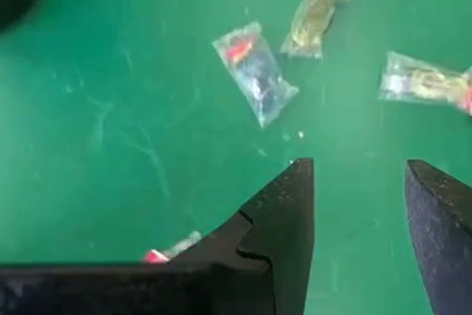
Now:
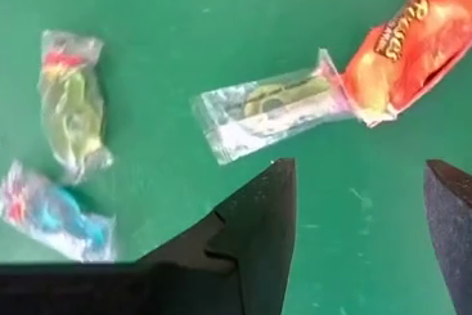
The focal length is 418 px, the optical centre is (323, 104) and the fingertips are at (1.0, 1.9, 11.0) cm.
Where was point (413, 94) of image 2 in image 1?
out of view
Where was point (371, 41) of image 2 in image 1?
out of view
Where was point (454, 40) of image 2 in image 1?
out of view
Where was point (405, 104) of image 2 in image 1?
out of view
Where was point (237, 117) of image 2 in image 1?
[405, 74]
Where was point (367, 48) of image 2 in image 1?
out of view
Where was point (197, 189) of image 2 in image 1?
[352, 104]
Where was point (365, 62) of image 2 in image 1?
out of view
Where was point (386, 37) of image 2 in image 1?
out of view
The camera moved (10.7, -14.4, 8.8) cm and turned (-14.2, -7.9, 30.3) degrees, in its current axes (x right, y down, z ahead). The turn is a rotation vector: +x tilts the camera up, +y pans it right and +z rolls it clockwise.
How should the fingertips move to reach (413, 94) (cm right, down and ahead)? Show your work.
Same point in image 1: out of view, so can't triangulate
Depth: about 19.8 cm
Right of the camera = (x - centre x) * depth / focal length = (413 - 323) * 19.8 / 418 = 4.3 cm
Down from the camera = (y - centre y) * depth / focal length = (94 - 104) * 19.8 / 418 = -0.5 cm
From the fingertips = (right, down, depth) - fingertips = (4.3, -0.5, 19.8) - (1.0, 1.9, 11.0) = (3.3, -2.4, 8.8) cm
If I closed now, would that point be between the fingertips? no
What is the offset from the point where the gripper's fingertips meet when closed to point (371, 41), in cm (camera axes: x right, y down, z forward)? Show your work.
Same point in image 1: out of view, so can't triangulate
Depth: about 19.3 cm
Right of the camera = (x - centre x) * depth / focal length = (371 - 323) * 19.3 / 418 = 2.2 cm
Down from the camera = (y - centre y) * depth / focal length = (41 - 104) * 19.3 / 418 = -2.9 cm
From the fingertips = (right, down, depth) - fingertips = (2.2, -2.9, 19.3) - (1.0, 1.9, 11.0) = (1.2, -4.8, 8.3) cm
If I closed now, would that point be between the fingertips? no
